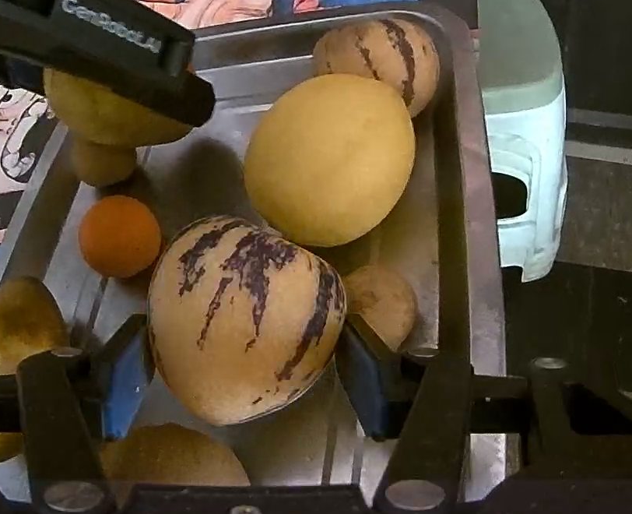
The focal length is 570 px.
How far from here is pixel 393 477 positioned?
6.5 centimetres

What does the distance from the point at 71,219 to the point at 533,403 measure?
0.744 ft

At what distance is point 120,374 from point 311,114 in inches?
4.38

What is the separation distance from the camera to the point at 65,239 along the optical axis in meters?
0.25

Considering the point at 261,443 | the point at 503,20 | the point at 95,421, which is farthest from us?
the point at 503,20

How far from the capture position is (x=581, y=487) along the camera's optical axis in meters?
0.06

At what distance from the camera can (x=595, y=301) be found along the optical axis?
833 mm

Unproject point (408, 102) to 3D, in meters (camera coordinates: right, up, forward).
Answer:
(0.035, 0.057, 0.212)

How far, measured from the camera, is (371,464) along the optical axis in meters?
0.17

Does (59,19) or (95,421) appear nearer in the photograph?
(95,421)

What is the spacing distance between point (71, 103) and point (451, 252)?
14.8 cm

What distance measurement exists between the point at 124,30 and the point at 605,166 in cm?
99.5

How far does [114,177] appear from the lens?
9.84 inches

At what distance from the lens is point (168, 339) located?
0.403 ft

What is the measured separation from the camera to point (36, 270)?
23.6cm

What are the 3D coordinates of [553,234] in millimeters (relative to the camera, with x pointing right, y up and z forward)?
(347, 25, 802)

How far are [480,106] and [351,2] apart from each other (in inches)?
4.13

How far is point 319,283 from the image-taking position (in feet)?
0.43

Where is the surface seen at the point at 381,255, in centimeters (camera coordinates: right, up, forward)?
(2.4, 0.0, 21.0)

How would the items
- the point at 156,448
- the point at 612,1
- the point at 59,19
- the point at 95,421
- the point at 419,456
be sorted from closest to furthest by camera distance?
1. the point at 419,456
2. the point at 95,421
3. the point at 59,19
4. the point at 156,448
5. the point at 612,1

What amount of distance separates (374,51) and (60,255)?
16.0 cm

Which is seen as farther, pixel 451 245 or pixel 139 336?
pixel 451 245
